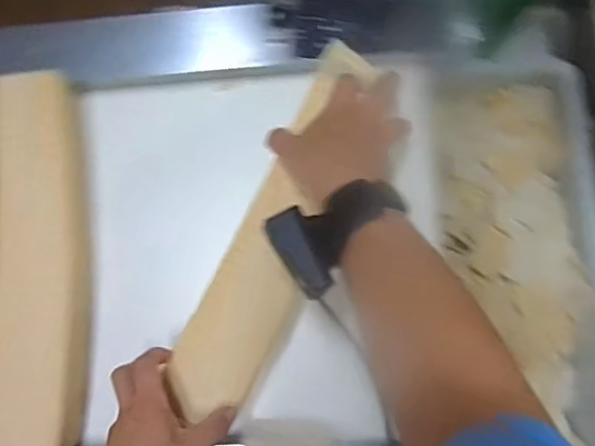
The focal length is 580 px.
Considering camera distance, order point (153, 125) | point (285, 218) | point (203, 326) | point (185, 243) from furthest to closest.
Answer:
point (185, 243), point (153, 125), point (203, 326), point (285, 218)

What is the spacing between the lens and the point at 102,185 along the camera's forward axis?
26.29 inches

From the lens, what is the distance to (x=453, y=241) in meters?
0.91

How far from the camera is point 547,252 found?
96.2 cm

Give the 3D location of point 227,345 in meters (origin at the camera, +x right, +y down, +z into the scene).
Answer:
(-0.065, 0.113, 0.519)

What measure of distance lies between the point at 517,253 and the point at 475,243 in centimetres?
8.7

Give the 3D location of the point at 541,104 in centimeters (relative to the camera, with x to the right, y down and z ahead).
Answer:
(38.2, -18.2, 97.4)

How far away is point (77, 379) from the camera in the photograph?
535mm

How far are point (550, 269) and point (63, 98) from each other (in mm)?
767

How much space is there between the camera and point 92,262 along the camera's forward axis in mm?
577

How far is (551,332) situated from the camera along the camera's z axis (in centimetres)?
95.7

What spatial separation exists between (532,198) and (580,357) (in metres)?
0.26

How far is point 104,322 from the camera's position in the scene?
0.72 metres

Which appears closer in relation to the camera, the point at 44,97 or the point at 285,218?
the point at 285,218

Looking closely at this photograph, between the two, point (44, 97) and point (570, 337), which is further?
point (570, 337)

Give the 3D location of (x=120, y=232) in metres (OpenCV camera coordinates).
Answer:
(-0.220, 0.014, 0.699)

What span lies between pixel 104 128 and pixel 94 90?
0.151ft

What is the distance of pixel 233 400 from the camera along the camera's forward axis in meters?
0.51

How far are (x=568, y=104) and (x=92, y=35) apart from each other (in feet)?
2.39

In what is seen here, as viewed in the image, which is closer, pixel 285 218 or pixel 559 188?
pixel 285 218

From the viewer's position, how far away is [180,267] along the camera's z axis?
0.73 metres

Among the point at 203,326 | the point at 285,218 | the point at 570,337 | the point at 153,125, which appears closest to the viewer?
the point at 285,218

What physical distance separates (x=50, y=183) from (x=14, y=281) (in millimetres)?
100
